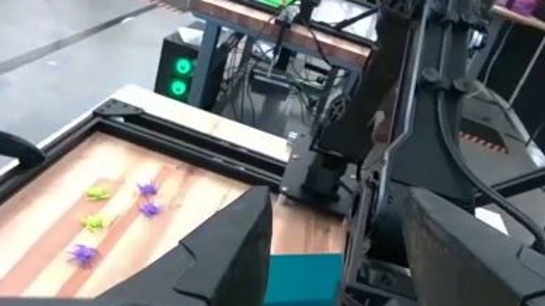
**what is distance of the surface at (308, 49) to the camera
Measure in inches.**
66.8 in

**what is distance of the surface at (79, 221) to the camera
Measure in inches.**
22.2 in

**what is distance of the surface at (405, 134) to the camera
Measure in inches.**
11.9 in

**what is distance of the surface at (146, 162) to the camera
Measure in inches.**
27.8 in

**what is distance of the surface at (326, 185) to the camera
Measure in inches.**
27.6 in

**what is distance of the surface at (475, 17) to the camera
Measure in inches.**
14.0 in

